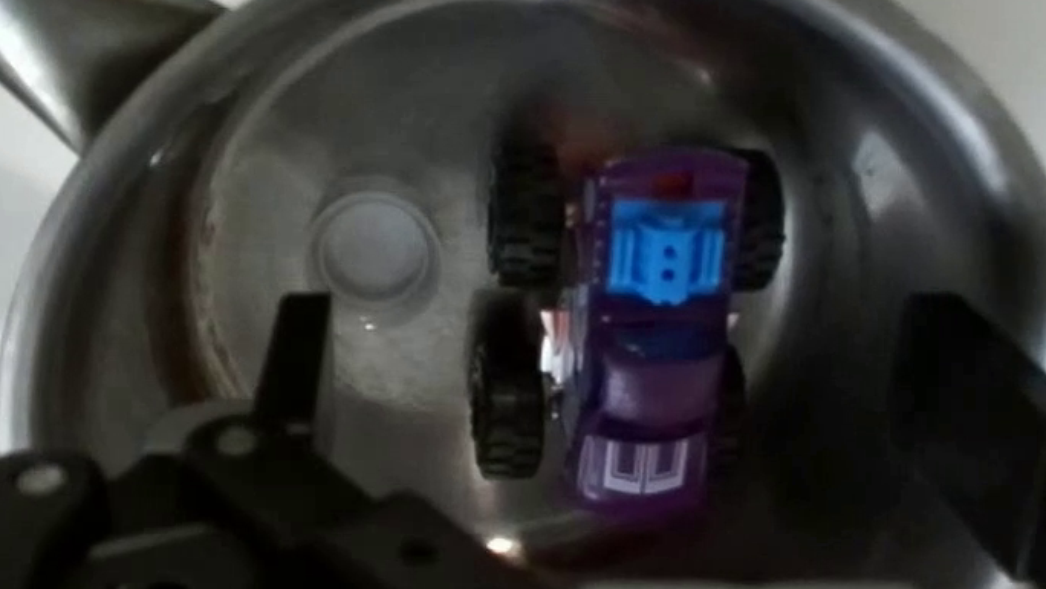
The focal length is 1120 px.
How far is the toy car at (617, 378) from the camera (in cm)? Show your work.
Actual span ≈ 6.5 cm
Edges: (602, 510), (644, 150)
Span in the image = sqrt((644 - 602)^2 + (510 - 150)^2) = 362 px
Distance = focal length * actual span / span in the image = 1120 * 6.5 / 362 = 20.1 cm
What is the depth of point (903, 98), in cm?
14.3
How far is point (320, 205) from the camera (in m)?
0.23
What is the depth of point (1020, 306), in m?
0.15
